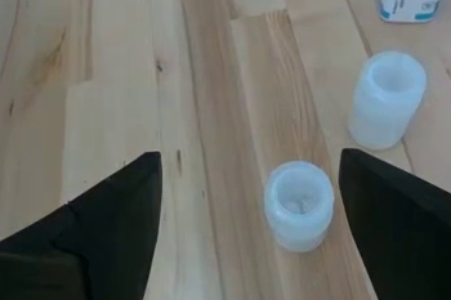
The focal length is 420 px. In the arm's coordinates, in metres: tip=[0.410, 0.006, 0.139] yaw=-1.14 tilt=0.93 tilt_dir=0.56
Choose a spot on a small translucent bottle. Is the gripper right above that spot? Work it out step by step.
Small translucent bottle: at (298, 205)
Where the gripper would land: (277, 271)
Gap right in the picture ≈ 0.015 m
Gap up in the picture ≈ 0.017 m
Picture right, in the arm's axes = (cos(yaw), sin(yaw)) = (cos(-1.14), sin(-1.14)) = (0.418, -0.909)
Picture up, in the arm's axes = (-sin(yaw), cos(yaw)) = (0.909, 0.418)
Move = gap right × picture right + gap up × picture up = 0.015 × (0.418, -0.909) + 0.017 × (0.909, 0.418) = (0.022, -0.007) m
New position = tip + move = (0.410, 0.006) + (0.022, -0.007) = (0.432, -0.001) m
Length of the move = √(0.022² + (-0.007)²) = 0.023 m
Lined up (within 0.02 m)? 0.023 ≥ 0.02, so no
